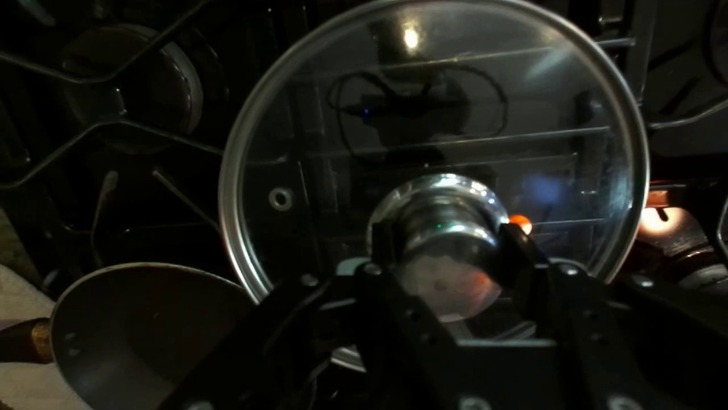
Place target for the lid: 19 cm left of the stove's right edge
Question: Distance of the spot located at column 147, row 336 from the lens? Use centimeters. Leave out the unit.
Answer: 35.5

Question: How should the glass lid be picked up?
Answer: Grip it firmly by the knob in the middle and keep it level so the glass doesn't knock against anything.

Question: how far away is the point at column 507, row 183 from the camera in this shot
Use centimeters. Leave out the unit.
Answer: 19.4

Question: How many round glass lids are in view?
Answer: One

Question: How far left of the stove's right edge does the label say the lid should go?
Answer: The label says the lid should go 19 cm left of the stove's right edge.

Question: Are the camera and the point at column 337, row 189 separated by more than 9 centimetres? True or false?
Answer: true

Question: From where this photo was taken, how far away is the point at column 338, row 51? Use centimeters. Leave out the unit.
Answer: 16.4

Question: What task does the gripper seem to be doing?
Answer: Moving a glass pot lid

